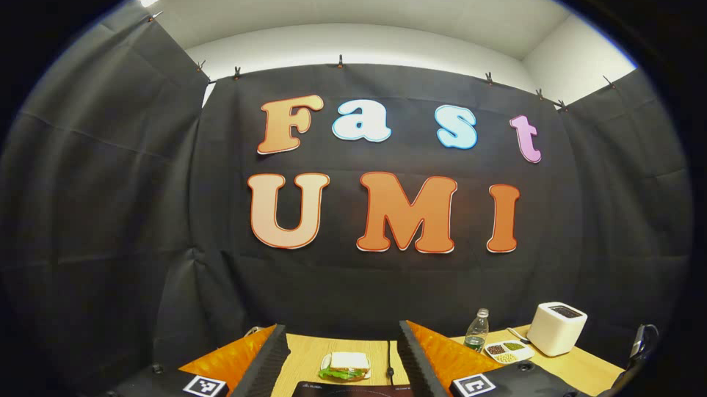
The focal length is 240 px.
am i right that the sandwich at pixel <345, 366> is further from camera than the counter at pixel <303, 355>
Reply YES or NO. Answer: NO.
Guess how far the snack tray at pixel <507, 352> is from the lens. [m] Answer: 0.462 meters.
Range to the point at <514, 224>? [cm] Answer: 70.0 centimeters.
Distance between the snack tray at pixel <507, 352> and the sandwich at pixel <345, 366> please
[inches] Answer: 20.5 inches.
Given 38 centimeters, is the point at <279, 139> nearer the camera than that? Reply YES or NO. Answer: NO.
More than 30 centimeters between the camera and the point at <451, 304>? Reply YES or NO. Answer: YES.
